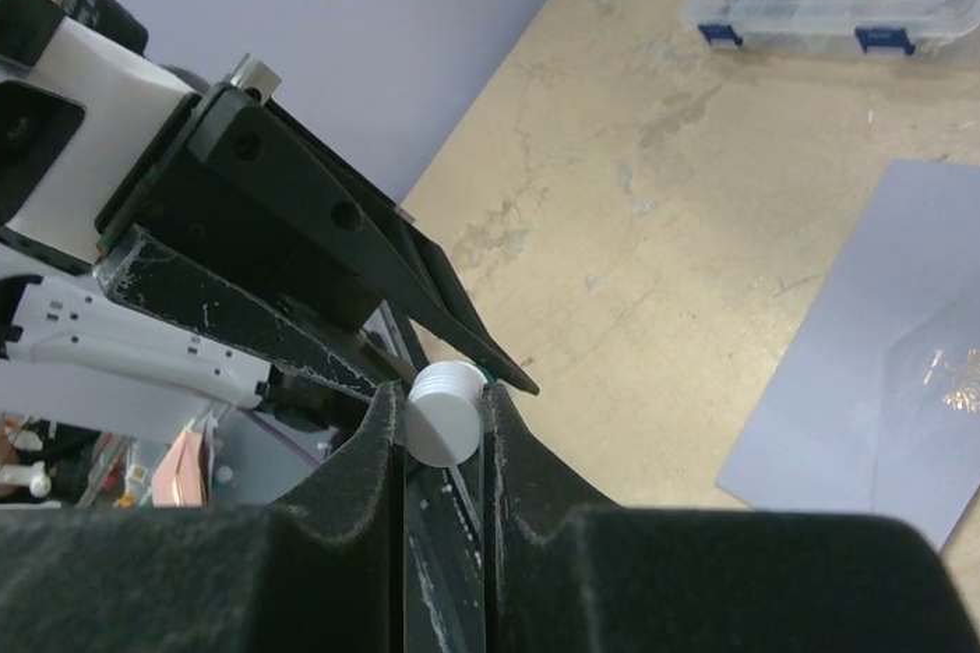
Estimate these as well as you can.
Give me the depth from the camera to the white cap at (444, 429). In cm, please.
From where the picture was taken, the white cap at (444, 429) is about 14.1cm away.
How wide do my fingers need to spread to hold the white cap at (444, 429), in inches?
To grasp the white cap at (444, 429), the gripper must open about 0.7in.
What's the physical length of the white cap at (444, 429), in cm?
The physical length of the white cap at (444, 429) comes to roughly 2.6cm.
